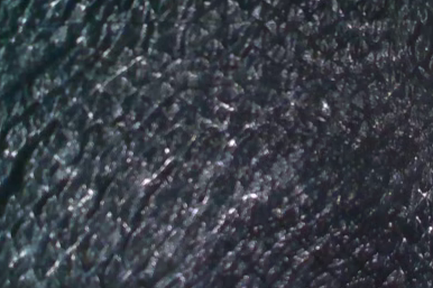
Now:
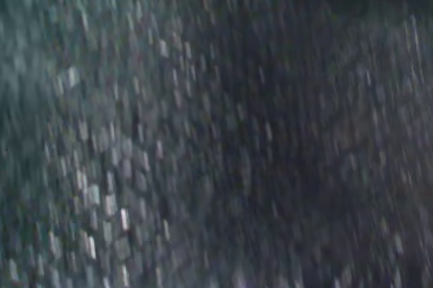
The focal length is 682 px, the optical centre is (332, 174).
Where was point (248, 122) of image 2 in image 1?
out of view
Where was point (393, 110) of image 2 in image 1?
out of view
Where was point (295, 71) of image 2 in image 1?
out of view
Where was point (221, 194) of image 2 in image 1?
out of view
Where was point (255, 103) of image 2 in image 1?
out of view
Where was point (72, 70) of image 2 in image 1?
out of view
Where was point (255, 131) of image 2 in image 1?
out of view
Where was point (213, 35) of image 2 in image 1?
out of view
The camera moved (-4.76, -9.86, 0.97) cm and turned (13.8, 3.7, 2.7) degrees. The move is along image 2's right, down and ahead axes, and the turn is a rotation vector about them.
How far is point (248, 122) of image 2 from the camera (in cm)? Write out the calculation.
Match in image 1: out of view, so can't triangulate
Depth ≈ 33.4 cm
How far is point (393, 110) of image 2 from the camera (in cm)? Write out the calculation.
Match in image 1: out of view, so can't triangulate
Depth ≈ 36.4 cm
